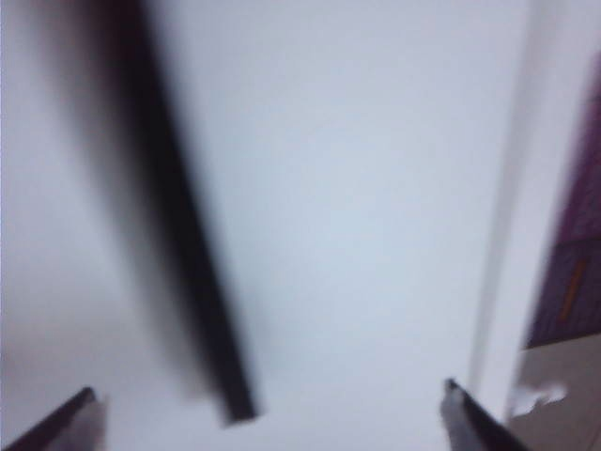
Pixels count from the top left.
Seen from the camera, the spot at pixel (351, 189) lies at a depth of 12.7 centimetres.
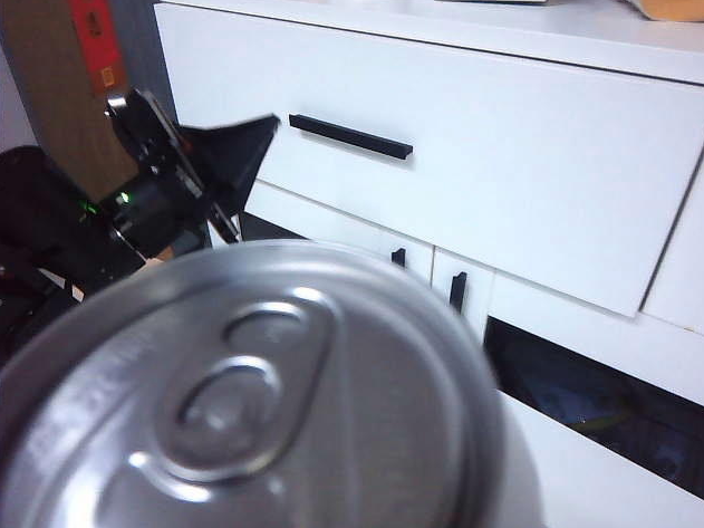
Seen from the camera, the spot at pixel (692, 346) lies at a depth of 42.2 centimetres.
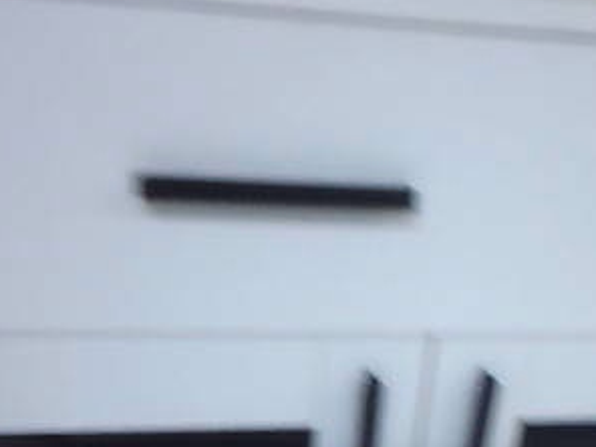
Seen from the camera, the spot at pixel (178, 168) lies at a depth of 51.3 centimetres.
